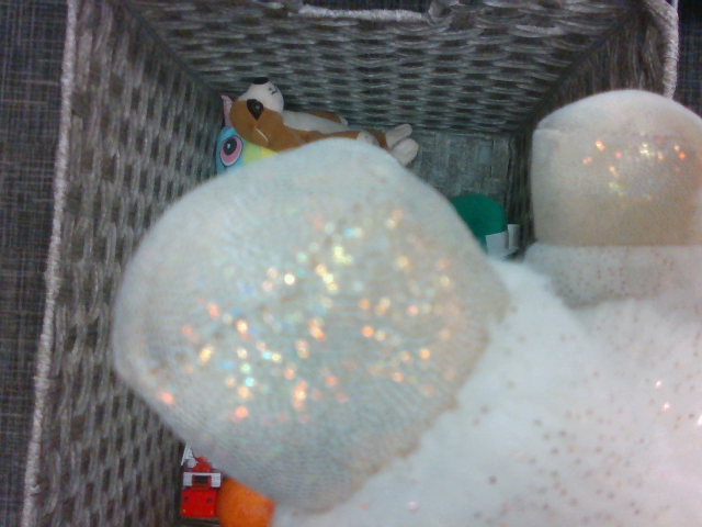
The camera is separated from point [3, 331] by 0.418 meters.
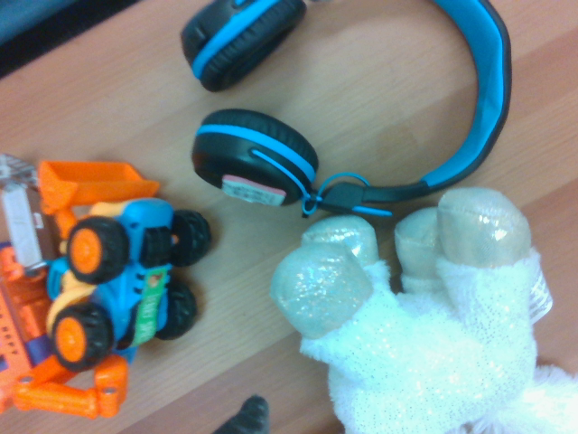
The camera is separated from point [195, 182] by 0.314 meters.
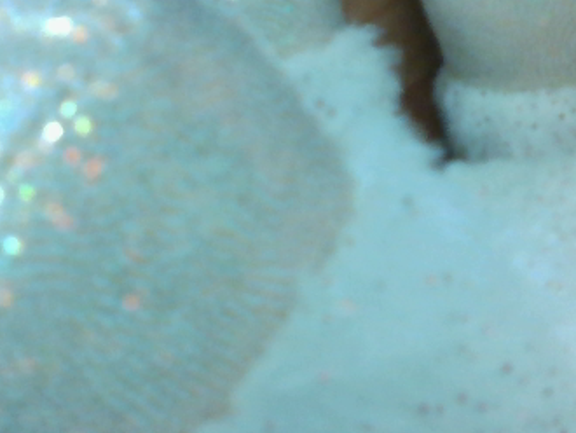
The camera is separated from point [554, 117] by 0.117 meters.
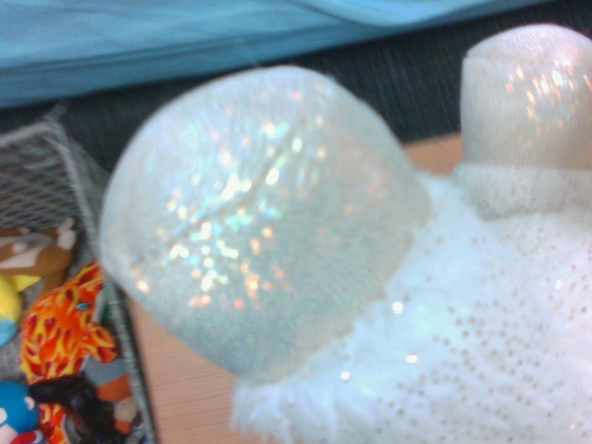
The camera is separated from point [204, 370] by 0.408 meters.
